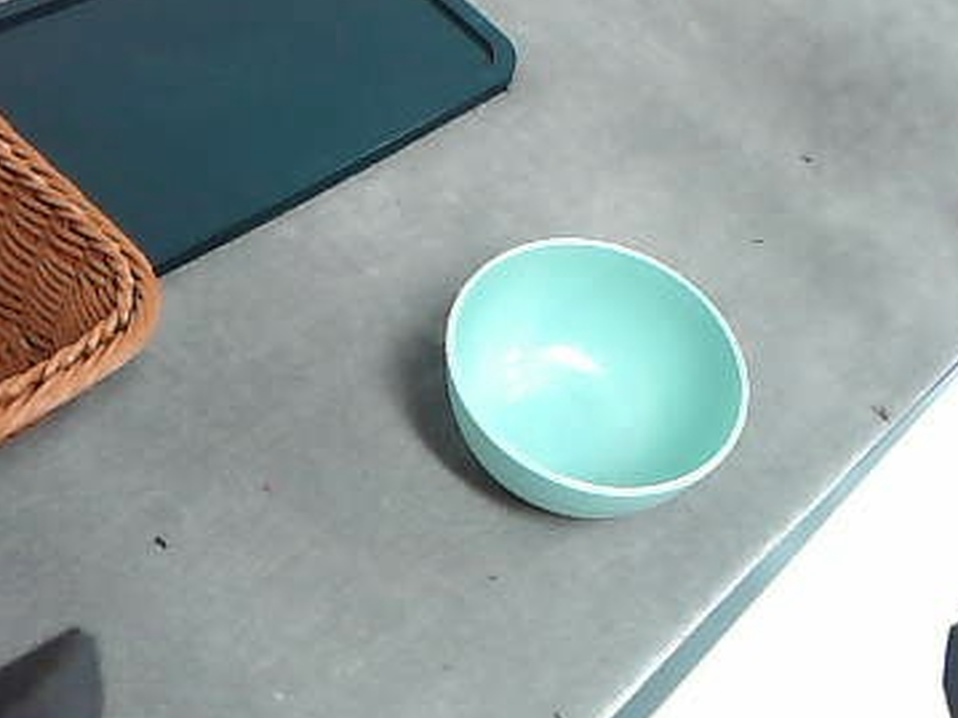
To centre the wicker basket at (57, 257) in the frame, would a right or left pan of the camera help?
=> Left
If you counted objects on each side of the photo's vertical midline, which side's count, right or left, would include the wicker basket at (57, 257)?
=> Left
